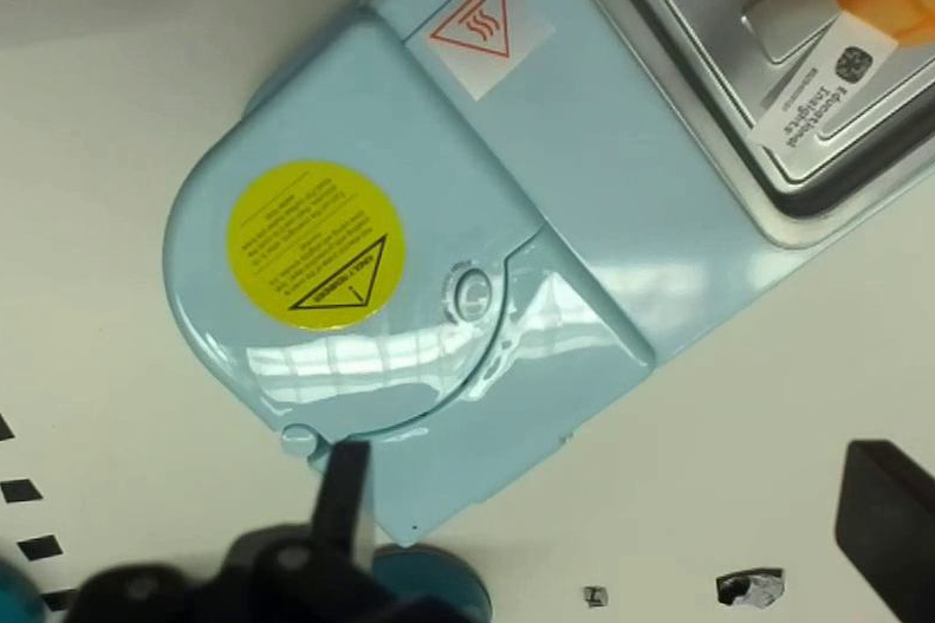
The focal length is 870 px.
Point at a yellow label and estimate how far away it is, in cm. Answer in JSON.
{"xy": [317, 234], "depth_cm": 32.0}
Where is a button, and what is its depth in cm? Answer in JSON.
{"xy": [474, 287], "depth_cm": 33.1}
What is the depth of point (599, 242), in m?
0.330
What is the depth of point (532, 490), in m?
0.575
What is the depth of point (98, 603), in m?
0.105
